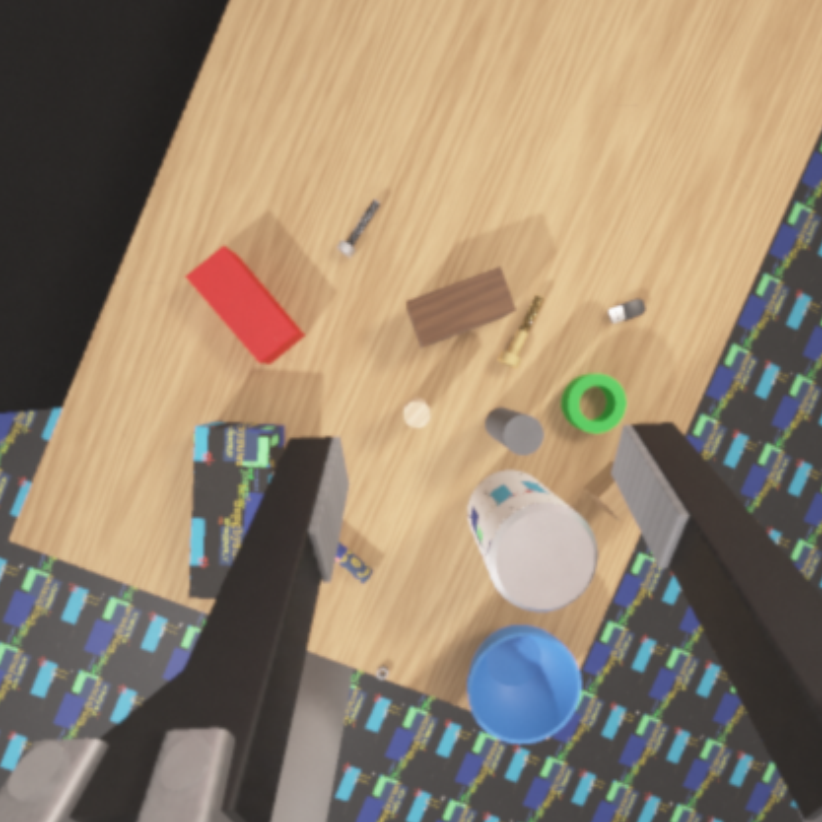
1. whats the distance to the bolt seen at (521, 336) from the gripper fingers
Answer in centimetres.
Around 29.5 cm, I'd say.
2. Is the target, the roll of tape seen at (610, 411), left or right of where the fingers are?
It's right for the roll of tape seen at (610, 411).
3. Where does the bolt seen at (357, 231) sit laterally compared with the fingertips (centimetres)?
6.7 cm to the left.
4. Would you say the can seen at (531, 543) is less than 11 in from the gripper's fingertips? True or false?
true
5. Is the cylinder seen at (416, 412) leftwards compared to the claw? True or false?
true
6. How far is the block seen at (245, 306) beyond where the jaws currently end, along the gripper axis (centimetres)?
Around 25.8 cm forward.
